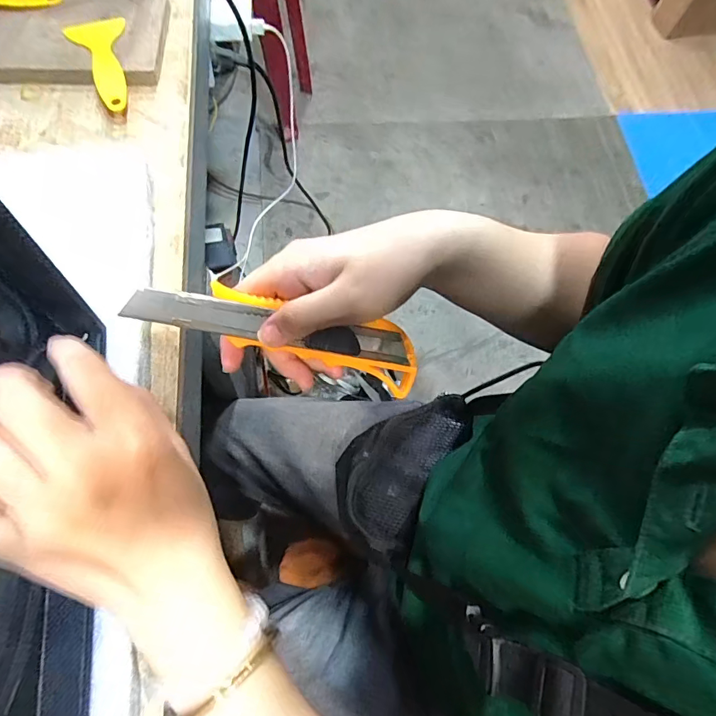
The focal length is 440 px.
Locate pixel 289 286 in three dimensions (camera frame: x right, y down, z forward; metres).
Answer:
(-0.039, -0.038, 0.245)

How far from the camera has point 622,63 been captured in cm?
215.7

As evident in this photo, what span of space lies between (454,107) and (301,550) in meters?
1.738

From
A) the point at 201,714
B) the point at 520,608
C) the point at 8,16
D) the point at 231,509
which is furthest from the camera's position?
the point at 231,509

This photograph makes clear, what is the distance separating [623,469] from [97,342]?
284mm

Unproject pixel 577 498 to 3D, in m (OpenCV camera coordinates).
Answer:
(0.104, 0.069, 0.220)

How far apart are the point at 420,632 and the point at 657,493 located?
0.310 m

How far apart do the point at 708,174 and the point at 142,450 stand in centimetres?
26.5

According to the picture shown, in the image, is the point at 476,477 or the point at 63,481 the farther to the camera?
the point at 476,477

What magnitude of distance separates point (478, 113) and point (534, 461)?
182.7cm

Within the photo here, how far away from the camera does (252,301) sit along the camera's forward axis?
24.0 centimetres

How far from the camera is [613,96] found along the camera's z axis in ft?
6.536

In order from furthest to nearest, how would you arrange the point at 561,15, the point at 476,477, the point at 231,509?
the point at 561,15
the point at 231,509
the point at 476,477

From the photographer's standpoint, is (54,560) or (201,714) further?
(201,714)

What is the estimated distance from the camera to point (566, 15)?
2199mm

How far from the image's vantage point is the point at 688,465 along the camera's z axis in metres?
0.160

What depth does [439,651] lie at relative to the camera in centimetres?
38.5

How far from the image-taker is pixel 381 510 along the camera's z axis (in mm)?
404

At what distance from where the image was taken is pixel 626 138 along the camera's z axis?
5.919 feet

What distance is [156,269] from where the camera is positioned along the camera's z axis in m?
0.334

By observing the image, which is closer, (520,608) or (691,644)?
(691,644)

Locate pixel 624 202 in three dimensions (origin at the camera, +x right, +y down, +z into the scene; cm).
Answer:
(90.8, -52.3, 170.4)

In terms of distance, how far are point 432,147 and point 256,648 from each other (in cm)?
172.4
